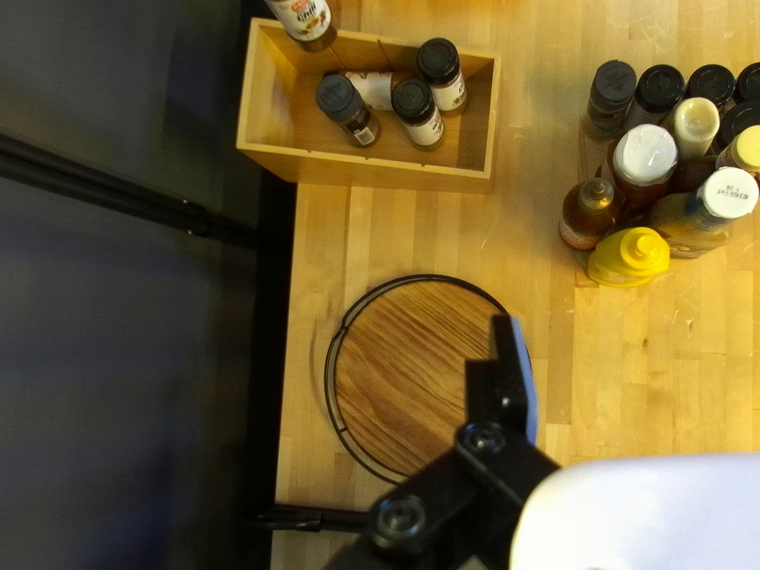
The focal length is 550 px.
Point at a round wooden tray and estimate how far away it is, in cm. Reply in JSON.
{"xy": [415, 329], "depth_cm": 65.4}
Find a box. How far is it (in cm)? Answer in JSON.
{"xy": [330, 163], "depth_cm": 61.9}
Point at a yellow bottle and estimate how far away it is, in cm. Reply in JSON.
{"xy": [629, 256], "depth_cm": 51.8}
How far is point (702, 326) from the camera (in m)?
0.63
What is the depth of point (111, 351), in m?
0.62
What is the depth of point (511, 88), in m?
0.69
